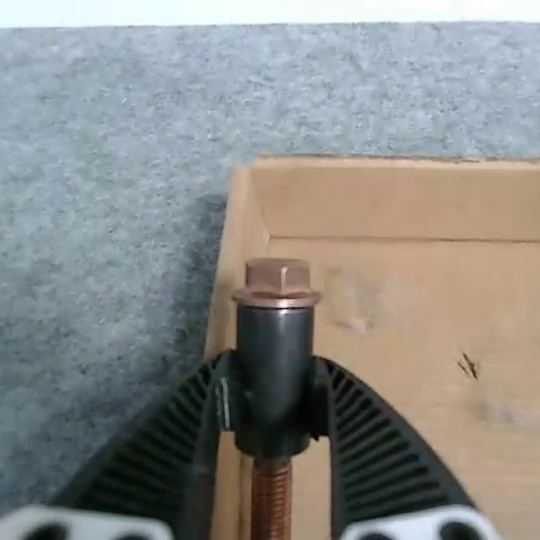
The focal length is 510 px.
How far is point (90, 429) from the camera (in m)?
0.162
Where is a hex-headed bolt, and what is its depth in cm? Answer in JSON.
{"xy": [277, 281], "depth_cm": 10.5}
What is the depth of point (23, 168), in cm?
23.6
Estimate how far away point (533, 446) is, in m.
0.158
